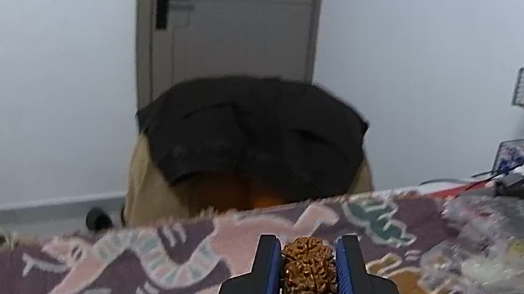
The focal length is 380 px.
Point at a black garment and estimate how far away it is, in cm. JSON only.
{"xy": [287, 134], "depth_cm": 78.2}
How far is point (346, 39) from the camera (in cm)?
165.9
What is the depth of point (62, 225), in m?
1.566
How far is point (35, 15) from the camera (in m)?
1.218
